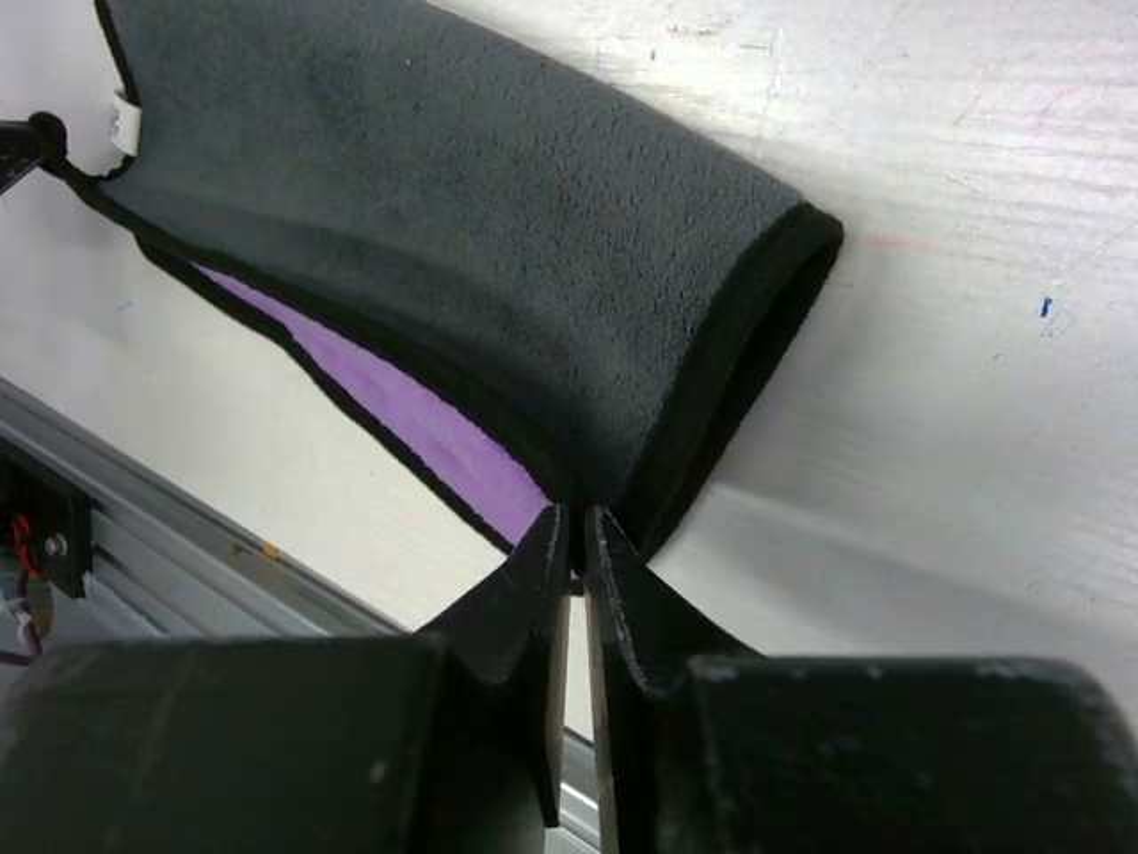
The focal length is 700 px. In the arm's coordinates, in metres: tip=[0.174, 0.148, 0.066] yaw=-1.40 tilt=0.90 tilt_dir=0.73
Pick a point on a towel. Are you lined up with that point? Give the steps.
Towel: at (546, 289)
Spot straight below the gripper: (673, 484)
Gap right in the image: about -0.040 m
Gap up in the image: about 0.053 m
Image right, in the arm's axes = (cos(yaw), sin(yaw)) = (cos(-1.40), sin(-1.40)) = (0.170, -0.985)
Image up, in the arm's axes = (-sin(yaw), cos(yaw)) = (0.985, 0.170)
Move = gap right * image right + gap up * image up = -0.040 * (0.170, -0.985) + 0.053 * (0.985, 0.170) = (0.045, 0.048) m
Goal = tip + move = (0.174, 0.148) + (0.045, 0.048) = (0.219, 0.196) m
Distance to move = sqrt(0.045^2 + 0.048^2) = 0.066 m
Lined up (within 0.02 m)? 0.066 >= 0.02, so no
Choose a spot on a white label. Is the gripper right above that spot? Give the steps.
White label: at (125, 114)
Spot straight below the gripper: (673, 484)
Gap right in the image: about -0.246 m
Gap up in the image: about 0.130 m
Image right, in the arm's axes = (cos(yaw), sin(yaw)) = (cos(-1.40), sin(-1.40)) = (0.170, -0.985)
Image up, in the arm's axes = (-sin(yaw), cos(yaw)) = (0.985, 0.170)
Move = gap right * image right + gap up * image up = -0.246 * (0.170, -0.985) + 0.130 * (0.985, 0.170) = (0.086, 0.264) m
Goal = tip + move = (0.174, 0.148) + (0.086, 0.264) = (0.260, 0.412) m
Distance to move = sqrt(0.086^2 + 0.264^2) = 0.278 m
Lined up (within 0.02 m)? 0.278 >= 0.02, so no
